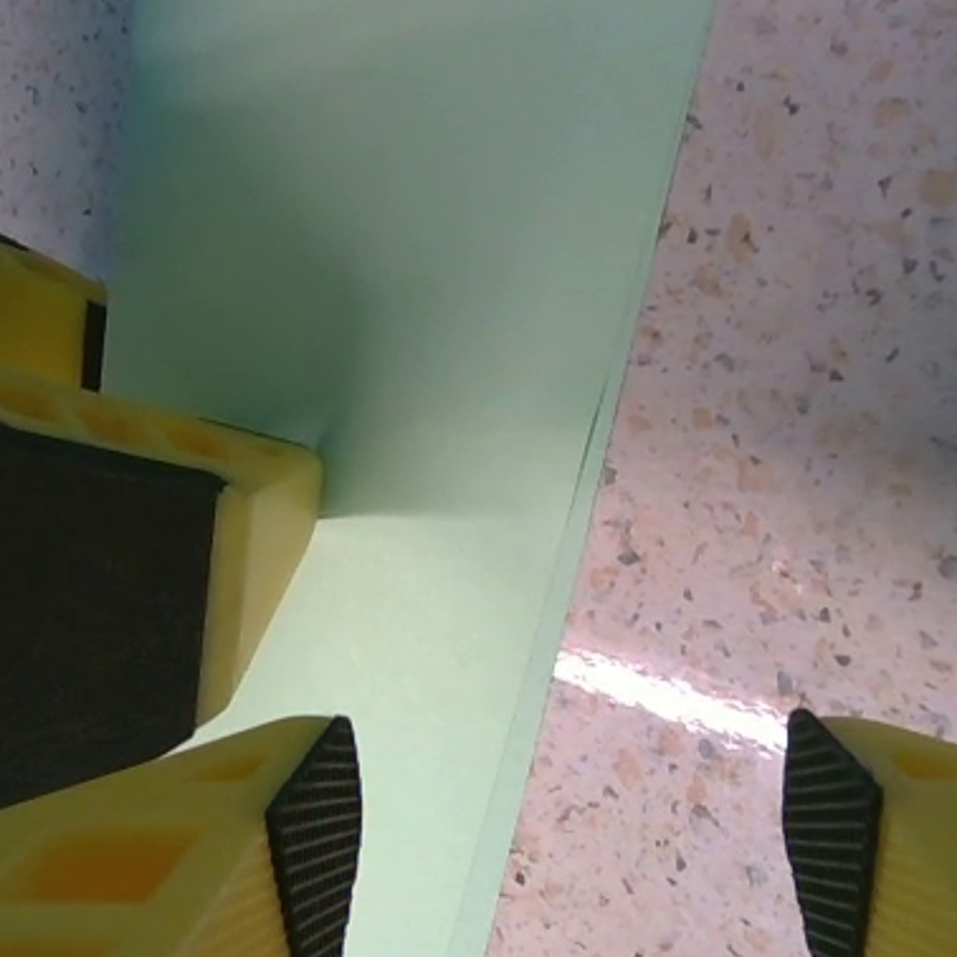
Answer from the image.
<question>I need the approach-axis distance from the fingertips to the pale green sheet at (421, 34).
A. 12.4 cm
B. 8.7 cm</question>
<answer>B. 8.7 cm</answer>
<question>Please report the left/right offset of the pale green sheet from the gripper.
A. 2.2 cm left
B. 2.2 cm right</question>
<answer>A. 2.2 cm left</answer>
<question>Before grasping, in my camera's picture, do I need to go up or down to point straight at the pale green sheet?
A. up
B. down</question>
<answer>A. up</answer>
